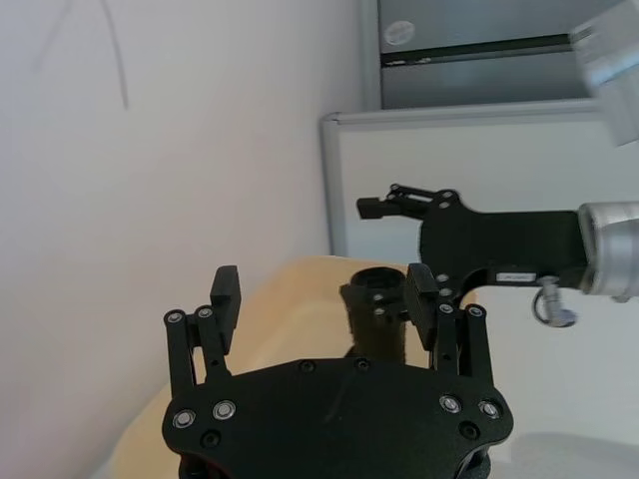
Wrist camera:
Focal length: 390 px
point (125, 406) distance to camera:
16 inches.
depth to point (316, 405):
4 inches.
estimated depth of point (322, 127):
29 inches.
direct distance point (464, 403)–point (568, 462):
16 inches.
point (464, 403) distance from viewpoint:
4 inches.
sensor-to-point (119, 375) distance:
15 inches.
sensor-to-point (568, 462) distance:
16 inches.
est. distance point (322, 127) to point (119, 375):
21 inches.
